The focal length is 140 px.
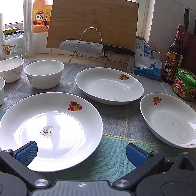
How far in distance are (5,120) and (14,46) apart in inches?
18.41

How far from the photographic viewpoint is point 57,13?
481 millimetres

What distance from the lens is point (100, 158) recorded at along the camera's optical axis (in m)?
0.209

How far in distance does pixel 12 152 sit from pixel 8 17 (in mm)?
965

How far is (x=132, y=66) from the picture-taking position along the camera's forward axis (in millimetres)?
544

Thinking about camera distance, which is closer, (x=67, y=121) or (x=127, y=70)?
(x=67, y=121)

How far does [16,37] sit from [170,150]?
0.706 m

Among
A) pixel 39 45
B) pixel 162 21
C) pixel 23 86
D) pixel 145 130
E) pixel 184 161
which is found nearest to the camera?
pixel 184 161

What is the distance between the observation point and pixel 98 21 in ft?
1.613

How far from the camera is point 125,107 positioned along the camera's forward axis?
13.12 inches

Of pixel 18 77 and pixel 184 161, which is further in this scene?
pixel 18 77

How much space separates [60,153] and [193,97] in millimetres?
471

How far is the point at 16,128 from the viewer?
0.710ft

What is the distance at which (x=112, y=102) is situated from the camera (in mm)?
292

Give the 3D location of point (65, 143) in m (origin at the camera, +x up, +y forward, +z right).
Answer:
(-0.077, 0.216, -0.054)

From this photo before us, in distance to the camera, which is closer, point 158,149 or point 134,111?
point 158,149

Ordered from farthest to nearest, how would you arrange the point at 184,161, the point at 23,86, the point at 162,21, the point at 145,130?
the point at 162,21 → the point at 23,86 → the point at 145,130 → the point at 184,161

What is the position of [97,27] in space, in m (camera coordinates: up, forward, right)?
(0.280, 0.499, 0.004)

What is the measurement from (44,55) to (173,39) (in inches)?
23.97

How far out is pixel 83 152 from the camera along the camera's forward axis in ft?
0.637

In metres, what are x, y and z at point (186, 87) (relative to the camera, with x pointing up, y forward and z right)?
(0.042, 0.400, 0.305)

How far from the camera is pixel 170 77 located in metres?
0.493
